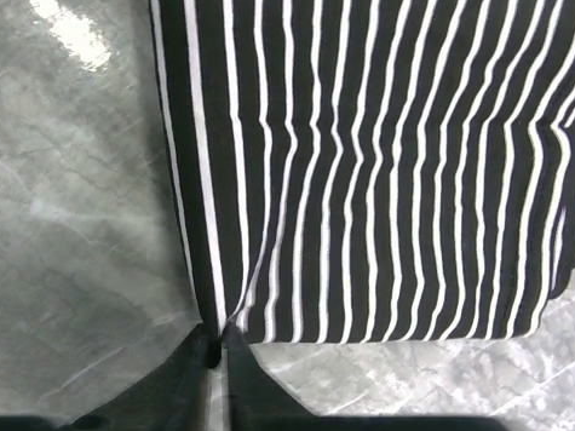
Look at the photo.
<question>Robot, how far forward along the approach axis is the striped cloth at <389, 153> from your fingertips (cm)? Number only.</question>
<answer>5.8</answer>
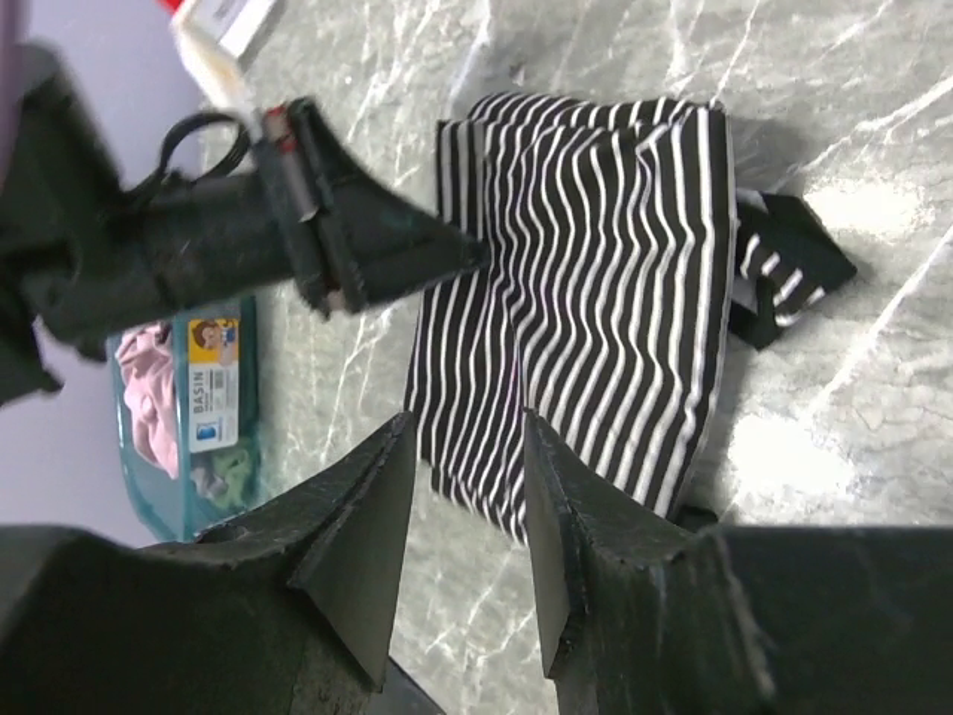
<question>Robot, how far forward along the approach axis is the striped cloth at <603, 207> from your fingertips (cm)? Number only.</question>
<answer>12.4</answer>
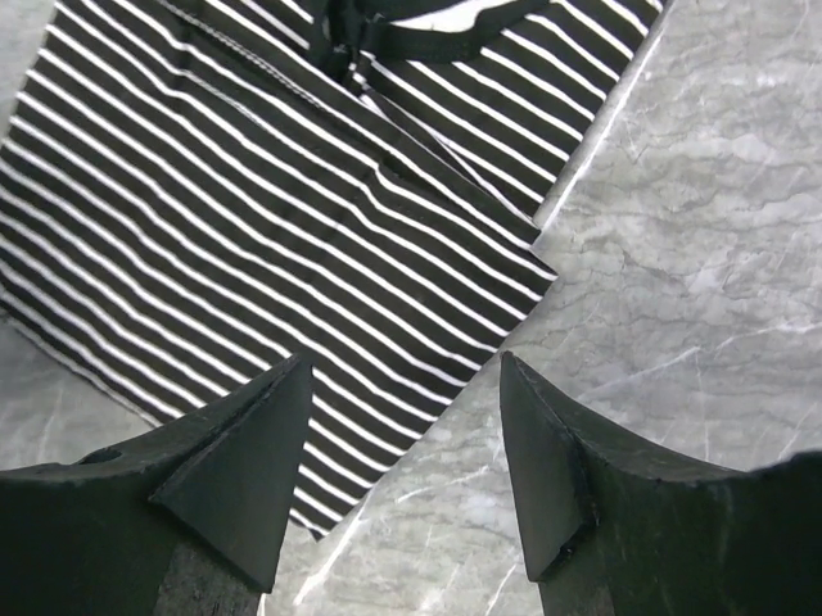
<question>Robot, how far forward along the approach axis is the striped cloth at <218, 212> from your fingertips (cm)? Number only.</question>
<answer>8.2</answer>
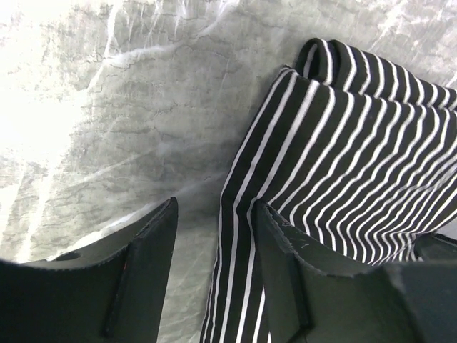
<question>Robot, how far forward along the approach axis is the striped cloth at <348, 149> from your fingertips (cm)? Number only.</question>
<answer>2.2</answer>
